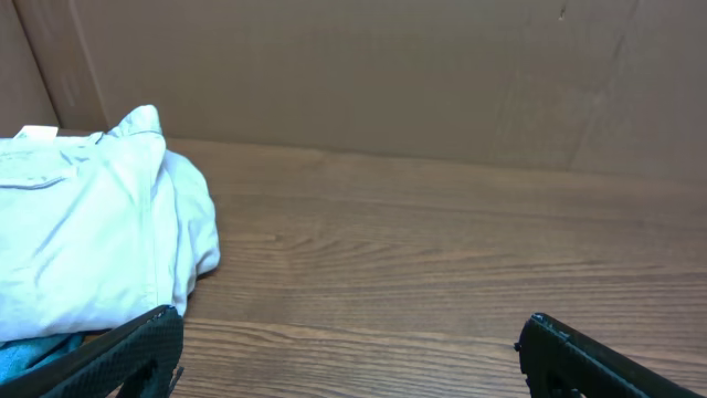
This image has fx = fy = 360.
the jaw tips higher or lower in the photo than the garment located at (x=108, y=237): lower
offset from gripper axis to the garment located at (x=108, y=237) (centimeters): 19.0 left / 7.5 down
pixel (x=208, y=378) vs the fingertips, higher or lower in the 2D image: lower
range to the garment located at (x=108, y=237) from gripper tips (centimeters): 26.2
